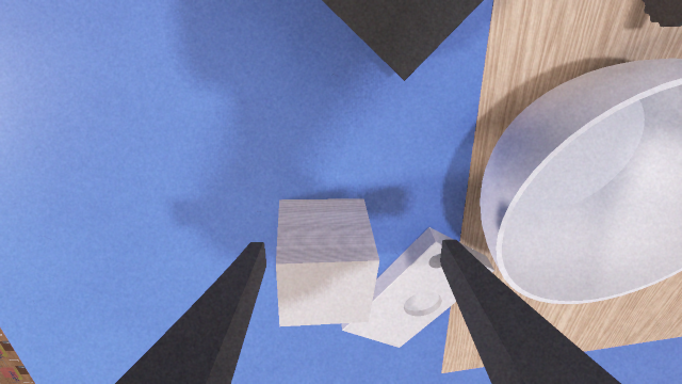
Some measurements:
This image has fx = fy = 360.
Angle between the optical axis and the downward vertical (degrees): 37
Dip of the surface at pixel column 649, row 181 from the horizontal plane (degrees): 57
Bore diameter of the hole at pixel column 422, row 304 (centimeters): 3
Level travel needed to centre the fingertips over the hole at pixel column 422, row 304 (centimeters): 13
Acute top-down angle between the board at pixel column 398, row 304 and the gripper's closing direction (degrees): 55
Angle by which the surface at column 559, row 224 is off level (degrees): 54
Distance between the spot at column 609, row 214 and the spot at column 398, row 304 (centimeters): 16
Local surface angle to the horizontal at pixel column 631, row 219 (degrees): 64
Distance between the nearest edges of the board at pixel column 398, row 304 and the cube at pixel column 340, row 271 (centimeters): 3
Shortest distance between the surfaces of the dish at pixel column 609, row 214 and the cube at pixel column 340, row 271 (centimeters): 6
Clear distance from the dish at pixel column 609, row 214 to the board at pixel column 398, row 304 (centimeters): 3
